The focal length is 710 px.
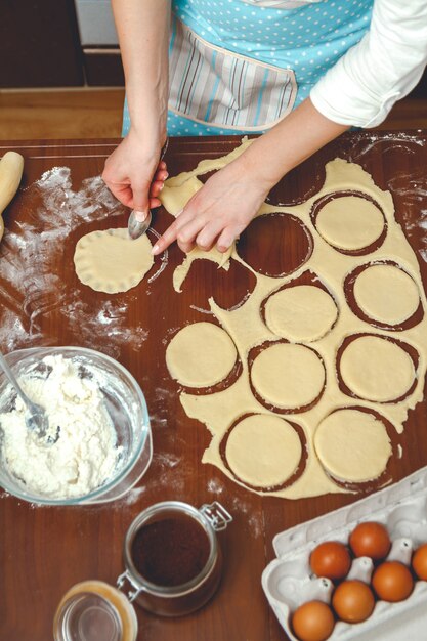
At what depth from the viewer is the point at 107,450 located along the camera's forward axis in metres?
1.15

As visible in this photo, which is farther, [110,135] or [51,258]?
[110,135]

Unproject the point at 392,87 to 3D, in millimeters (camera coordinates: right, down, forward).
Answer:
(294, -383, 1160)

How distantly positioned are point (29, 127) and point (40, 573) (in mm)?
1858

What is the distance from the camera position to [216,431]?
1200 millimetres

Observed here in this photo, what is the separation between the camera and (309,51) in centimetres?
143

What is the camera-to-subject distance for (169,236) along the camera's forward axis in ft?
4.42

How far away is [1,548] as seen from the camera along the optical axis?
1089mm

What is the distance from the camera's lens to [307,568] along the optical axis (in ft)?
3.43

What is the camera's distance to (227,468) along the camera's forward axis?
1.17 meters

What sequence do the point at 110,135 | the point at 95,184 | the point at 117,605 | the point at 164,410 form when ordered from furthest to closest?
the point at 110,135
the point at 95,184
the point at 164,410
the point at 117,605

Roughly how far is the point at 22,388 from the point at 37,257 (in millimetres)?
294

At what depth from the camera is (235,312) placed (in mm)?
1324

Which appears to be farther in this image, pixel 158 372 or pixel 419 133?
pixel 419 133

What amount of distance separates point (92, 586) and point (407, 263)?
827mm

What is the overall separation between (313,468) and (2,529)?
1.68ft

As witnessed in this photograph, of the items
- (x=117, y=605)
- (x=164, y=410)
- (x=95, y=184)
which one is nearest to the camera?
(x=117, y=605)

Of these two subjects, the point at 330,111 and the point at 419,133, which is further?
the point at 419,133

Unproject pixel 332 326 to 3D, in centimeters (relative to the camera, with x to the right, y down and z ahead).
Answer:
(22, 1, 134)

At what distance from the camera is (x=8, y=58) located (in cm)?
238

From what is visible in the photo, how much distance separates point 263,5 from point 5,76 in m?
1.45

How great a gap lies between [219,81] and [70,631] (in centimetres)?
112

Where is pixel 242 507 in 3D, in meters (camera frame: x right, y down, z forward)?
(0.05, 0.30, 1.14)
